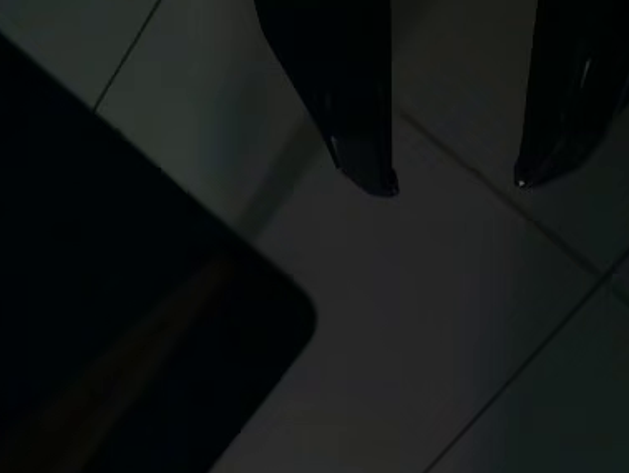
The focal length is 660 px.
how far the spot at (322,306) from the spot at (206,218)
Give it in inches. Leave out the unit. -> 8
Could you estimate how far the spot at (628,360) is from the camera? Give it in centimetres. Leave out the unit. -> 69
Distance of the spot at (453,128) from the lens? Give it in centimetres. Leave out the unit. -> 73
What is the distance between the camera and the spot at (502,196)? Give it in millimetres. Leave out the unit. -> 720
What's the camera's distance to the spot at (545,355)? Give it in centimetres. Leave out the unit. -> 72
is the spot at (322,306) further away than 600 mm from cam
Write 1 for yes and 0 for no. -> 1
